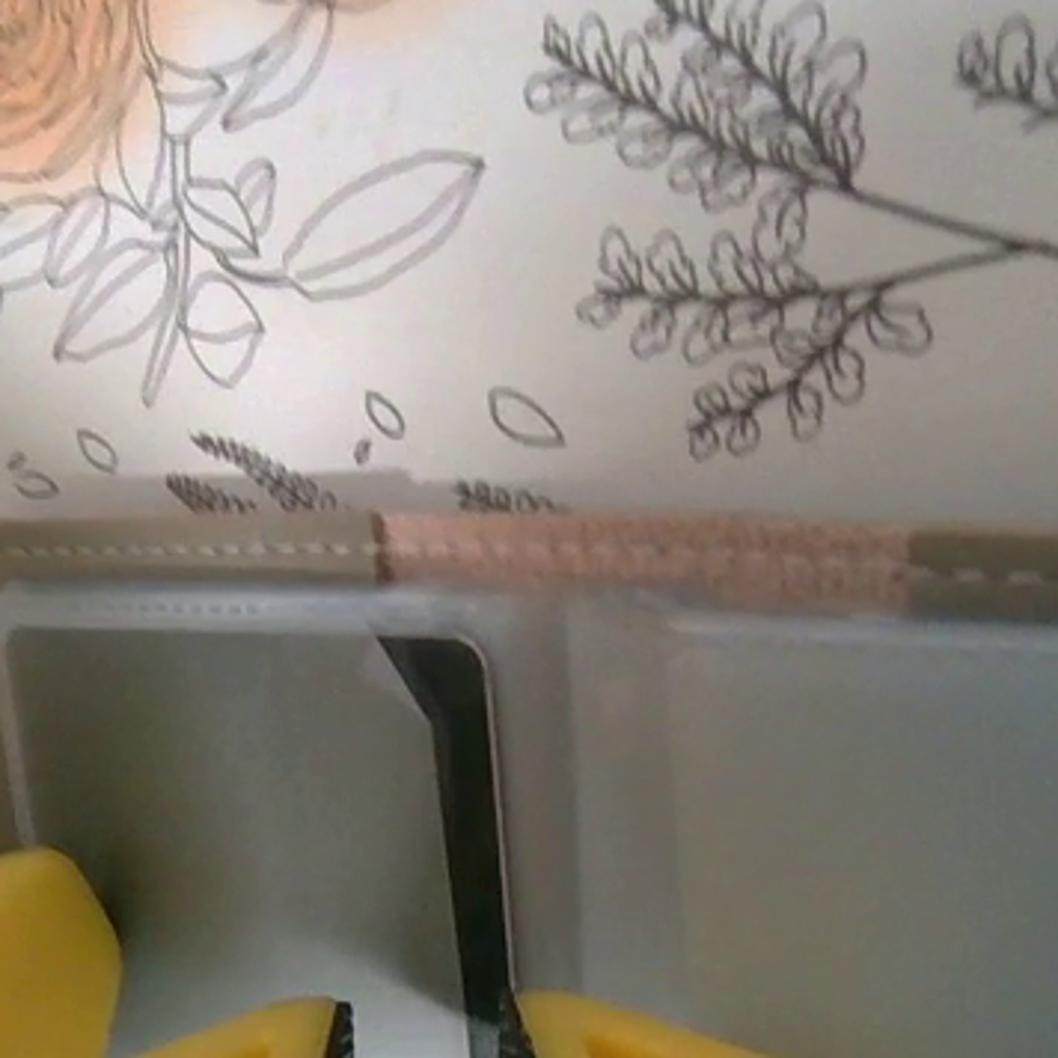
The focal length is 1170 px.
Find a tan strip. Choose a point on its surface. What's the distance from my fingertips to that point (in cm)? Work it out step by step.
Where the fingertips would meet: at (427, 1047), depth ≈ 9.3 cm
Tan strip: at (765, 563), depth ≈ 8.7 cm
Forward = object depth - fingertip depth = 8.7 - 9.3 = -0.6 cm
Right of the fingertips ≈ 2.5 cm
Down from the fingertips ≈ -3.9 cm
Total distance = sqrt(forward^2 + right^2 + down^2) = sqrt((-0.6)^2 + 2.5^2 + (-3.9)^2) = 4.7 cm
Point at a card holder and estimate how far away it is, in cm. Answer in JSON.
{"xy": [961, 821], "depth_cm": 7.9}
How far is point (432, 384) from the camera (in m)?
0.098
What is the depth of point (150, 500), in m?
0.116
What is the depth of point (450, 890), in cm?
10.0
